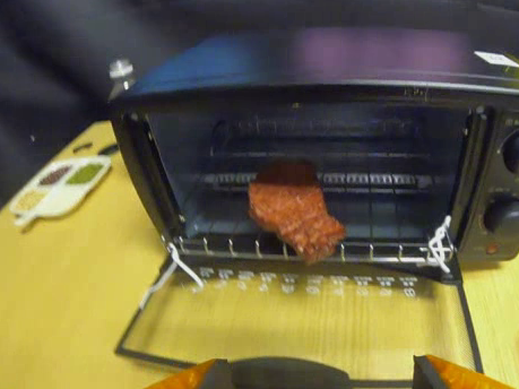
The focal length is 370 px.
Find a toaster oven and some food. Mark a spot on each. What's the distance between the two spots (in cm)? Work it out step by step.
Toaster oven: pixel (339, 156), depth: about 39.6 cm
Food: pixel (294, 218), depth: about 26.7 cm
Gap across the image: about 8.7 cm
Depth gap = 39.6 - 26.7 = 12.9 cm
Distance = sqrt(gap across the image^2 + depth gap^2) = sqrt(8.7^2 + 12.9^2) = 15.6 cm
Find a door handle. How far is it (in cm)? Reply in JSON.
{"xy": [300, 377], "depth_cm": 24.2}
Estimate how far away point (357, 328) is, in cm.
27.5
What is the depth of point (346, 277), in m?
0.318
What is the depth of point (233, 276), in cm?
32.8
